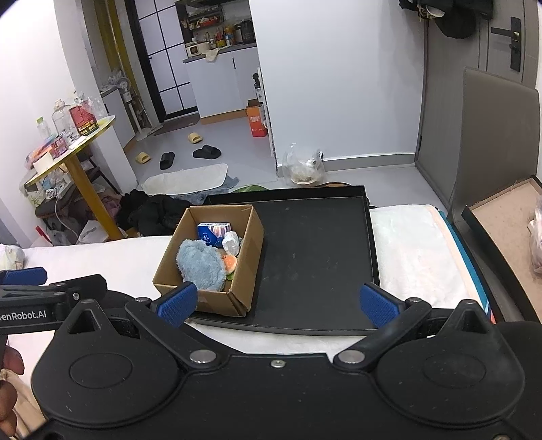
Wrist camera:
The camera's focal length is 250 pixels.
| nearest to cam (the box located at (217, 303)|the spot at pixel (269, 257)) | the box located at (217, 303) |
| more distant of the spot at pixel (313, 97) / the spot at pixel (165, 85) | the spot at pixel (165, 85) |
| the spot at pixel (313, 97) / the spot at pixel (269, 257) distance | 3.3 ft |
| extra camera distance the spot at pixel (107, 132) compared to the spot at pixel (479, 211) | 3.1 ft |
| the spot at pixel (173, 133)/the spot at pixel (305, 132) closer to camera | the spot at pixel (305, 132) |
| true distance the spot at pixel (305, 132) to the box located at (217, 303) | 3.8 ft |
